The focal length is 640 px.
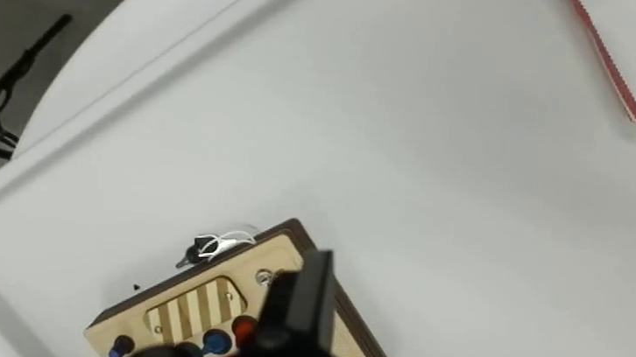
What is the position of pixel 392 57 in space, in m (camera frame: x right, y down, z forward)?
(0.049, -0.080, 0.422)

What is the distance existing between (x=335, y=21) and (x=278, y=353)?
13.33 inches

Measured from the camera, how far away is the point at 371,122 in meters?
0.440

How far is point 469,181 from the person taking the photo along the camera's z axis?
43.9 centimetres

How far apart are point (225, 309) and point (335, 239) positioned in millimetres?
95

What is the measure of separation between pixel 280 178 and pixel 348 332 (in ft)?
0.403

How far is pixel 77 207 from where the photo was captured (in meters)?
0.516

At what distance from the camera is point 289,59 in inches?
17.25

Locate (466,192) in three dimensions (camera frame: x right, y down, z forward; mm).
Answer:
(104, 10, 442)

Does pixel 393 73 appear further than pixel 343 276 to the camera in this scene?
No

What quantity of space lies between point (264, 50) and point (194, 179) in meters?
0.112

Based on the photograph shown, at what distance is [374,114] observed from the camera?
438 millimetres

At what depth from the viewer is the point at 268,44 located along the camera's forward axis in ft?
1.438

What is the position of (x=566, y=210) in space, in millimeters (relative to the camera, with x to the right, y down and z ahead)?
(172, 22, 430)

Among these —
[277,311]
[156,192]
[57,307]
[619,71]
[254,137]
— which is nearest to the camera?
[277,311]

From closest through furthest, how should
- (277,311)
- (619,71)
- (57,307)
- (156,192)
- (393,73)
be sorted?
(277,311) < (619,71) < (393,73) < (156,192) < (57,307)

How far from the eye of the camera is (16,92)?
4.538 ft

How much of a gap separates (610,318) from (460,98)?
7.80 inches

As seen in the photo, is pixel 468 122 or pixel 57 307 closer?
pixel 468 122

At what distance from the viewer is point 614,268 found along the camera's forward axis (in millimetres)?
436

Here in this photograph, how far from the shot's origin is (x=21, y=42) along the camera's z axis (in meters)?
1.344

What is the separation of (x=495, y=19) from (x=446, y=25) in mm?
31
